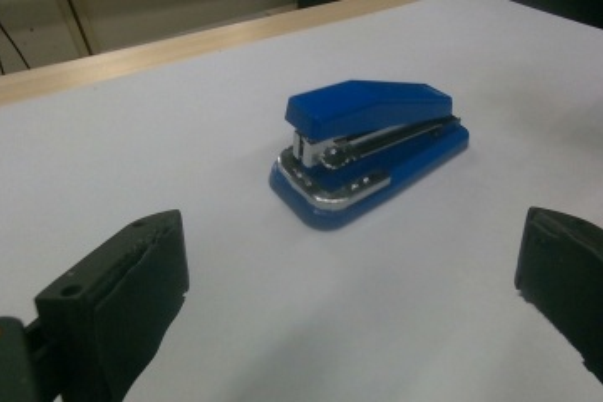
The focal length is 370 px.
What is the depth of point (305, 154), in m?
0.178
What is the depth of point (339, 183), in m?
0.192
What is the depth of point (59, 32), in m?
1.130
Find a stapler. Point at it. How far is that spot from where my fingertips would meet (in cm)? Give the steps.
Where the fingertips would meet: pixel (346, 225), depth: about 11.4 cm
Stapler: pixel (381, 129), depth: about 19.9 cm
Forward = object depth - fingertip depth = 19.9 - 11.4 = 8.5 cm
Right of the fingertips: about 2.6 cm
Down from the fingertips: about -4.7 cm
Distance = sqrt(forward^2 + right^2 + down^2) = sqrt(8.5^2 + 2.6^2 + (-4.7)^2) = 10.1 cm
